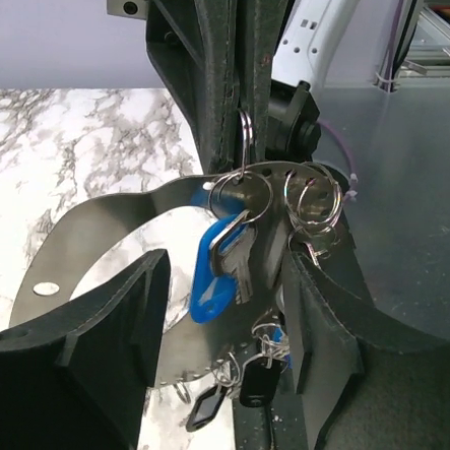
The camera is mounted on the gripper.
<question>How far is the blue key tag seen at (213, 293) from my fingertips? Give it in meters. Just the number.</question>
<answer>0.012</answer>
